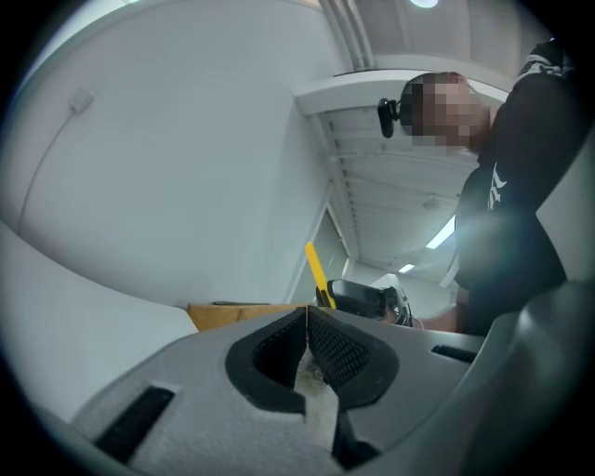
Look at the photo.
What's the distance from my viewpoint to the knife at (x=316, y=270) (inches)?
7.5 inches
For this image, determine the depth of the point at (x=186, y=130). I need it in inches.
18.3 inches
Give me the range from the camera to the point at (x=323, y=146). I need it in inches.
54.6 inches
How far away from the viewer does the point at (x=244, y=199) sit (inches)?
33.5 inches
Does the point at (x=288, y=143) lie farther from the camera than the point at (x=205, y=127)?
yep
